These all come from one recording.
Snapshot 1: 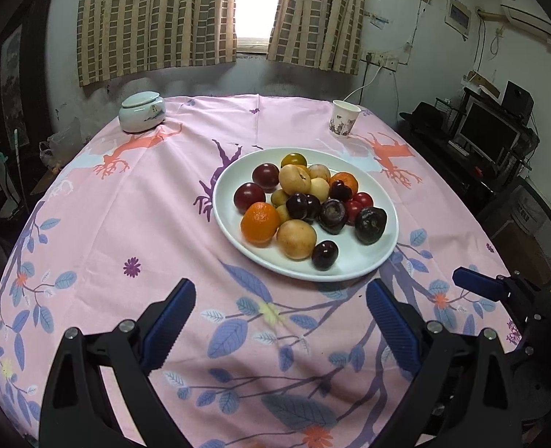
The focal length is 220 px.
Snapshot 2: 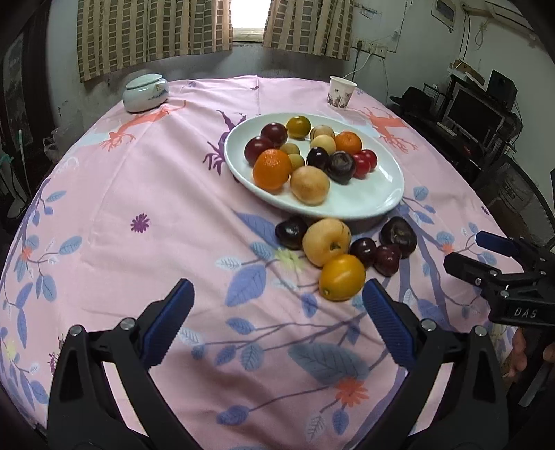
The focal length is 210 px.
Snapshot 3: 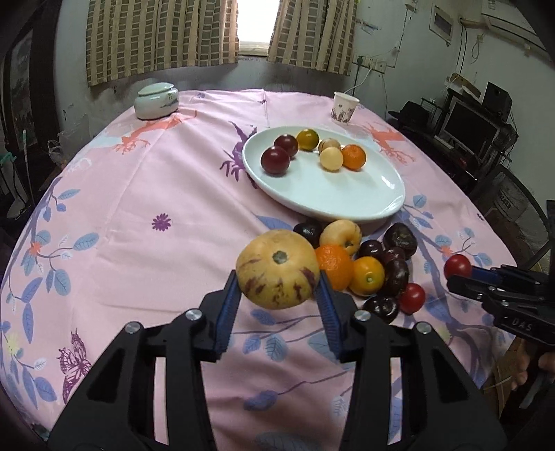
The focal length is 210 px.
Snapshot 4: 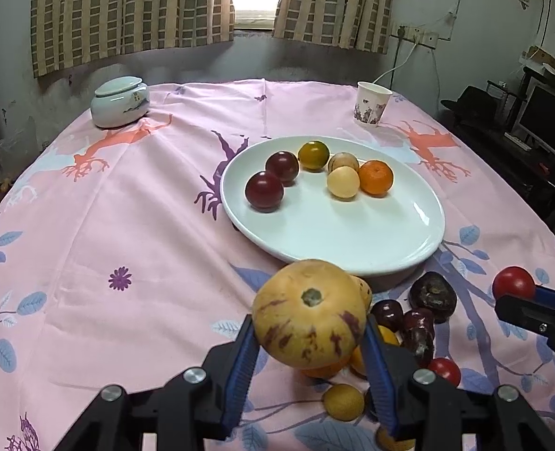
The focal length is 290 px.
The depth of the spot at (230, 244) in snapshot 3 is 218 millimetres.
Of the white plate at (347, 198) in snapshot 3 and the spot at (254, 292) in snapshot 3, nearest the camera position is the spot at (254, 292) in snapshot 3.
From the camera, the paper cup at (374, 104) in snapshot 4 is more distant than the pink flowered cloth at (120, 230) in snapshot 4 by 221 millimetres.
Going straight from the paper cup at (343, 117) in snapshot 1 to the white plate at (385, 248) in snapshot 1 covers 355 millimetres.
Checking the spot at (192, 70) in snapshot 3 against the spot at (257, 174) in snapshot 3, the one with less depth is the spot at (257, 174) in snapshot 3.
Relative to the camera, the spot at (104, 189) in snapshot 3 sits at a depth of 248 millimetres.
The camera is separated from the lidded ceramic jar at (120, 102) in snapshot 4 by 482 millimetres.
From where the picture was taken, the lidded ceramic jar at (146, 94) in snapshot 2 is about 394 millimetres away.
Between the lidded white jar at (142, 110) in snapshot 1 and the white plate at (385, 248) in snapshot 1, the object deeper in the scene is the lidded white jar.
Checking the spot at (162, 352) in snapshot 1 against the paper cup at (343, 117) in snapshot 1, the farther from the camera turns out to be the paper cup at (343, 117) in snapshot 1.
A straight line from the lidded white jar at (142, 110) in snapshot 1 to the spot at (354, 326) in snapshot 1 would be 604 millimetres long.
